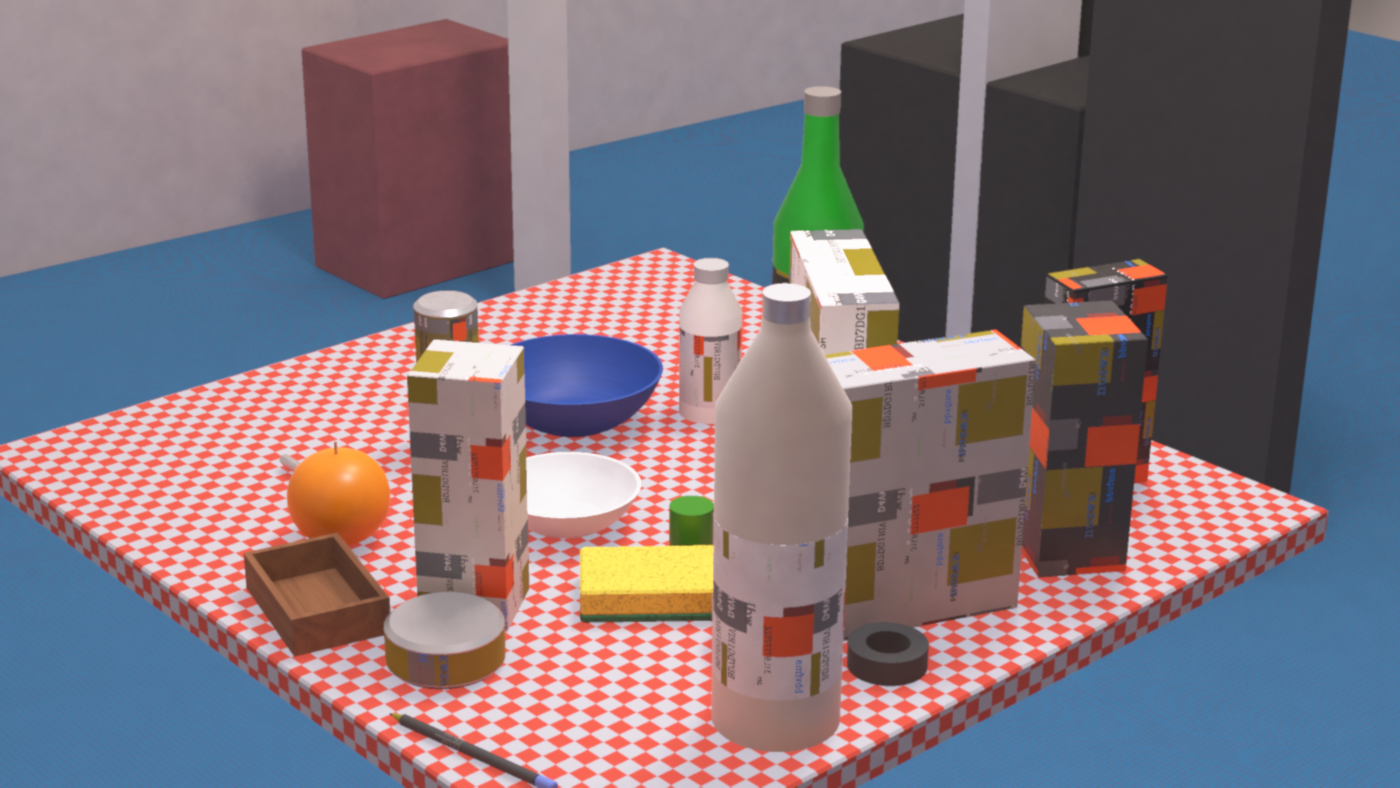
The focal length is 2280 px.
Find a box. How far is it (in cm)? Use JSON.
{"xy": [470, 472], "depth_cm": 161.2}
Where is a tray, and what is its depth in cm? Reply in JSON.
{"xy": [316, 593], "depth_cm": 170.4}
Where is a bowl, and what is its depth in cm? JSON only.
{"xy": [585, 381], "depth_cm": 204.5}
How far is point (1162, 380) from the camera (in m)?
3.421
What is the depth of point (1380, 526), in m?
3.544
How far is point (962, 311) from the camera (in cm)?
382.4
